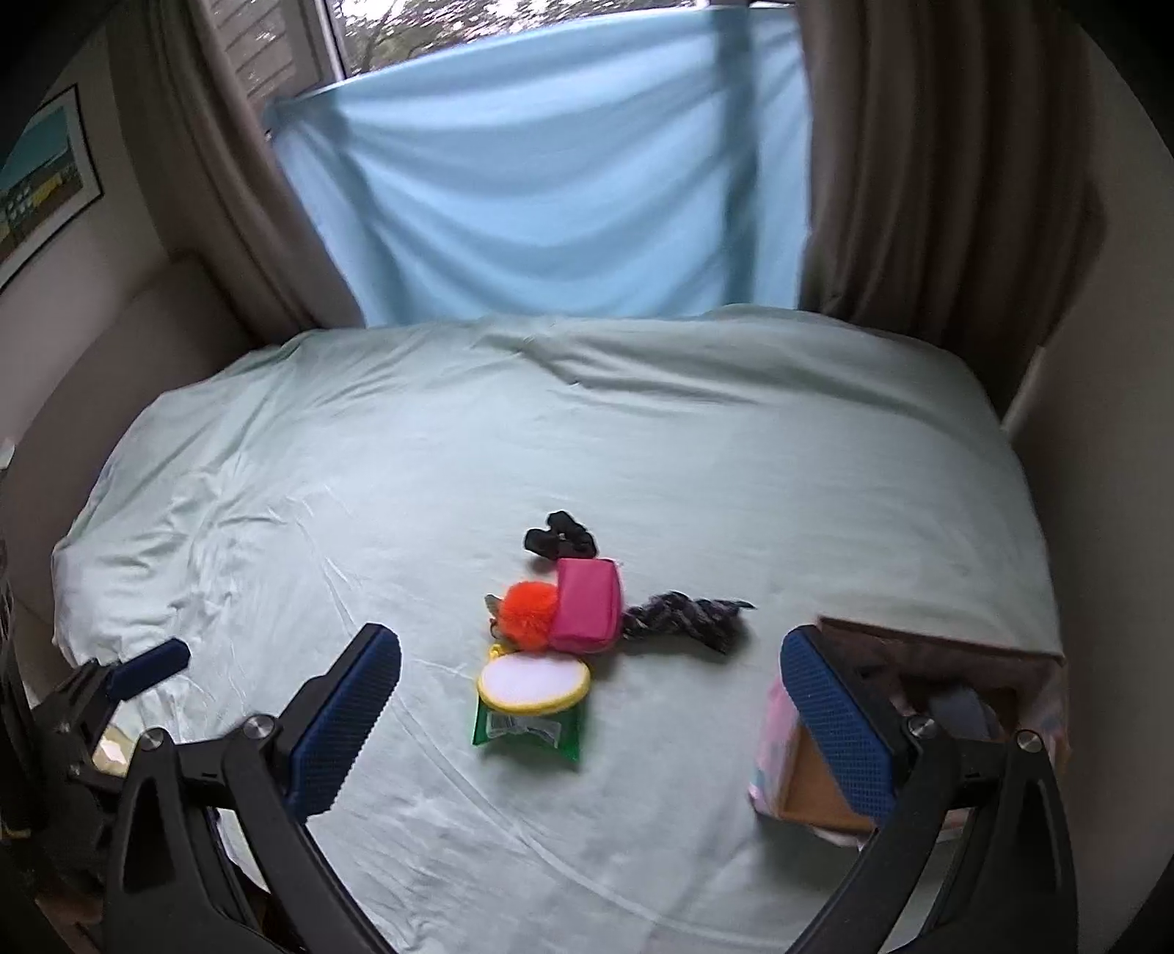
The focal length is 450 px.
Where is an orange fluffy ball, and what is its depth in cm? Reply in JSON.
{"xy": [527, 607], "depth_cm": 43.6}
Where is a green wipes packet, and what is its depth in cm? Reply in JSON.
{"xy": [556, 730], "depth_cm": 38.6}
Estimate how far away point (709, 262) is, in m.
0.88
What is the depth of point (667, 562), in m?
0.50
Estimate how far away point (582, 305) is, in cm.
102.6
